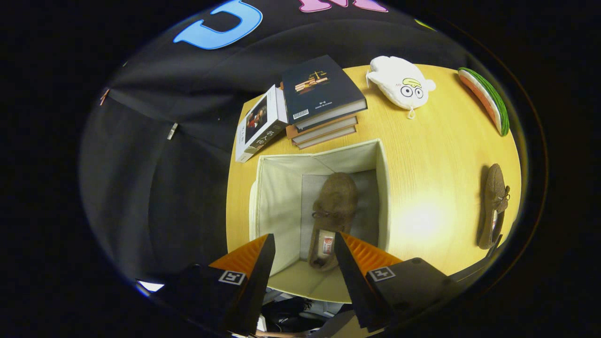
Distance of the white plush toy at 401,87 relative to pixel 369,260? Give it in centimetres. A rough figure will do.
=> 39 centimeters
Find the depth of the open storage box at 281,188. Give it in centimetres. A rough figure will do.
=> 31 centimeters
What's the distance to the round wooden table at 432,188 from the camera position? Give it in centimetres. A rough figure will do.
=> 26 centimeters
